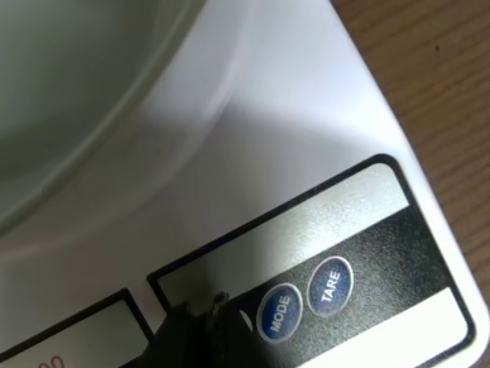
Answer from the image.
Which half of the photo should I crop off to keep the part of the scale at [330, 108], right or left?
Left
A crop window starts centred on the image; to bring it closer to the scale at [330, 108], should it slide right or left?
Right
